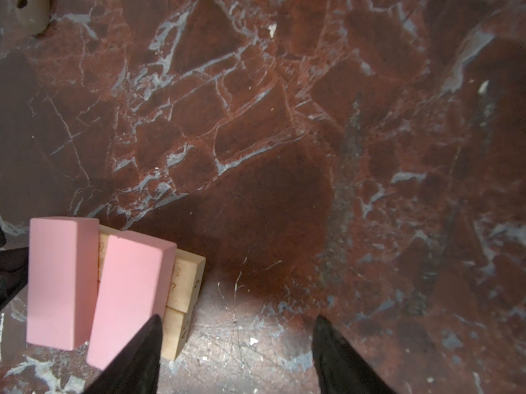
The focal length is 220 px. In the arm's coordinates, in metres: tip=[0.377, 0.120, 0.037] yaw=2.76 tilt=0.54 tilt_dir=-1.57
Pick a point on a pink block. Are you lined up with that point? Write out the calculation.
Pink block: at (138, 256)
Going straight down, the gripper lands at: (243, 298)
Gap right in the image ≈ -0.045 m
Gap up in the image ≈ 0.025 m
Image right, in the arm's axes = (cos(yaw), sin(yaw)) = (cos(2.76), sin(2.76)) = (-0.928, 0.372)
Image up, in the arm's axes = (-sin(yaw), cos(yaw)) = (-0.372, -0.928)
Move = gap right × image right + gap up × image up = -0.045 × (-0.928, 0.372) + 0.025 × (-0.372, -0.928) = (0.032, -0.040) m
Goal = tip + move = (0.377, 0.120) + (0.032, -0.040) = (0.409, 0.080) m
Distance to move = √(0.032² + (-0.040)²) = 0.051 m
Lined up (within 0.02 m)? 0.051 ≥ 0.02, so no
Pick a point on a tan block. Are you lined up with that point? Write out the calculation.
Tan block: at (176, 323)
Going straight down, the gripper lands at: (243, 298)
Gap right in the image ≈ -0.033 m
Gap up in the image ≈ -0.009 m
Image right, in the arm's axes = (cos(yaw), sin(yaw)) = (cos(2.76), sin(2.76)) = (-0.928, 0.372)
Image up, in the arm's axes = (-sin(yaw), cos(yaw)) = (-0.372, -0.928)
Move = gap right × image right + gap up × image up = -0.033 × (-0.928, 0.372) + (-0.009) × (-0.372, -0.928) = (0.034, -0.004) m
Goal = tip + move = (0.377, 0.120) + (0.034, -0.004) = (0.411, 0.116) m
Distance to move = √(0.034² + (-0.004)²) = 0.034 m
Lined up (within 0.02 m)? 0.034 ≥ 0.02, so no
